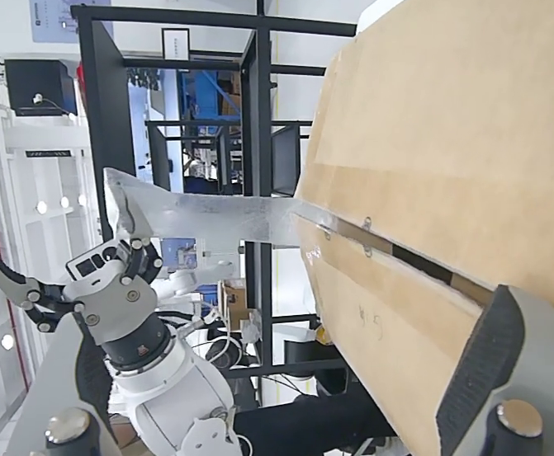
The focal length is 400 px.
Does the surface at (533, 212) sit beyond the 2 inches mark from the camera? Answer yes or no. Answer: yes
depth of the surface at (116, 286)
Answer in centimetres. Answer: around 33.9 centimetres
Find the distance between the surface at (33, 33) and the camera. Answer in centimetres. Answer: around 320.5 centimetres
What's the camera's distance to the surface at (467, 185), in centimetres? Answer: around 12.1 centimetres
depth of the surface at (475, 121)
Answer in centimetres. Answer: around 12.0 centimetres
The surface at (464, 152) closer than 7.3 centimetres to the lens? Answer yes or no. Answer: no
